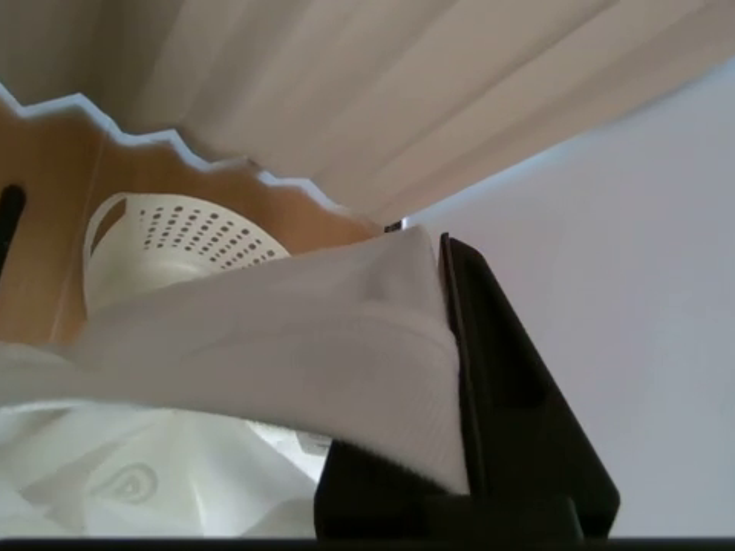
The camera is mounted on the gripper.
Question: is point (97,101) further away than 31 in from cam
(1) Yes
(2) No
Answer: (1)

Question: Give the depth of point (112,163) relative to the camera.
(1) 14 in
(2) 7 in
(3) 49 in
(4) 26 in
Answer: (3)

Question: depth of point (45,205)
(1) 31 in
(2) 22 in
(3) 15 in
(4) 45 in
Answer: (4)

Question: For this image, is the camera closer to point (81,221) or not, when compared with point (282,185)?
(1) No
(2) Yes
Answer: (2)

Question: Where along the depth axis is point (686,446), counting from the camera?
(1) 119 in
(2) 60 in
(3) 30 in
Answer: (3)

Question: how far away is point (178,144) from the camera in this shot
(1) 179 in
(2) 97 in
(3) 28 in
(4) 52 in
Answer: (4)

